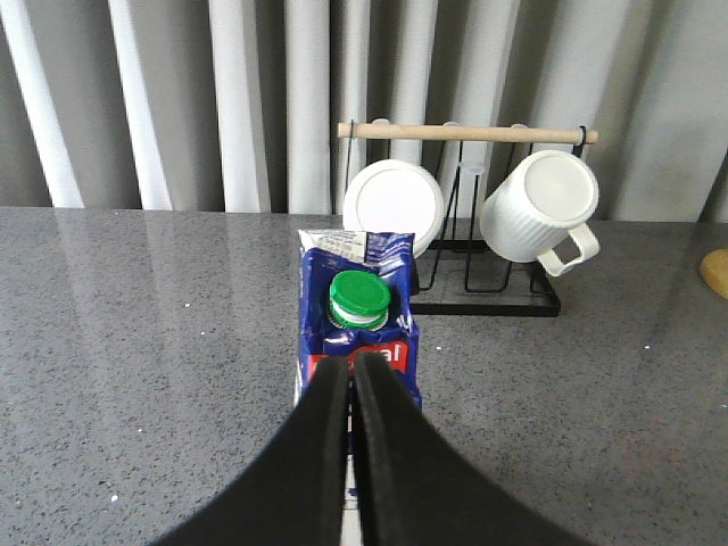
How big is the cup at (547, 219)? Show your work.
True span ≈ 11.2 cm
Endpoints: (511, 260), (591, 171)
Span in the image = √((591 - 511)² + (260 - 171)²) = 120 px
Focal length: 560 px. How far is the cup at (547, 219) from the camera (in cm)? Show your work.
Distance from the camera = focal length · true span / span in the image = 560 · 11.2 / 120 = 52.3 cm
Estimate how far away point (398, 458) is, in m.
0.074
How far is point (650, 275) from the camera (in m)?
0.649
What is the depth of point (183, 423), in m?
0.438
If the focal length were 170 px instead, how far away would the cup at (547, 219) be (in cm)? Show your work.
Distance from the camera = focal length · true span / span in the image = 170 · 11.2 / 120 = 15.9 cm
